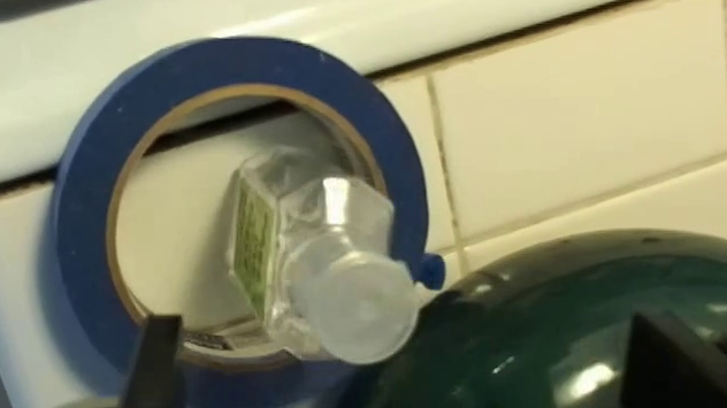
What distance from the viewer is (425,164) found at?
27.8 centimetres

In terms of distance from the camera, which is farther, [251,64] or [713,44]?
[713,44]

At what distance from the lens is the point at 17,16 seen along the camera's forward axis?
0.737ft

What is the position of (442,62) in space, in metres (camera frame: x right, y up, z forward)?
(0.024, 0.045, 0.279)

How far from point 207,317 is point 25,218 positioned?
6.3 centimetres

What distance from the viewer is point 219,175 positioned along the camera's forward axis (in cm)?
25.2

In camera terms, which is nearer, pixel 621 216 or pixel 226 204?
pixel 226 204

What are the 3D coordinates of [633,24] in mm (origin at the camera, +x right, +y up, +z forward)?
(88, 59, 297)

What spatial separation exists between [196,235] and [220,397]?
49 mm

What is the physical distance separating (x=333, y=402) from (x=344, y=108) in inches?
4.03

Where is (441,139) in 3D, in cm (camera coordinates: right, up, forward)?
(2.4, 2.1, 27.9)

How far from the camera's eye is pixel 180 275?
252mm

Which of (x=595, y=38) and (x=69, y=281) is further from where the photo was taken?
(x=595, y=38)

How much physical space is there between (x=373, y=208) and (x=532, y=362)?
0.207 ft

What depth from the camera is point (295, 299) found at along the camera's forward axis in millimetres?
194

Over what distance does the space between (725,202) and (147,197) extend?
0.687ft

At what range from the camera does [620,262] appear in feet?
0.82

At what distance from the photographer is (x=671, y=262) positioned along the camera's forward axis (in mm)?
250

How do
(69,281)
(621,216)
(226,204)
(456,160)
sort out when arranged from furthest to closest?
(621,216) > (456,160) > (226,204) > (69,281)

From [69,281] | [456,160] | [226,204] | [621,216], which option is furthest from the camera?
[621,216]

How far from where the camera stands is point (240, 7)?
0.811ft

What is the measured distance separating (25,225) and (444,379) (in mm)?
127

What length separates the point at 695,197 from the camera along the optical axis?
1.051 ft
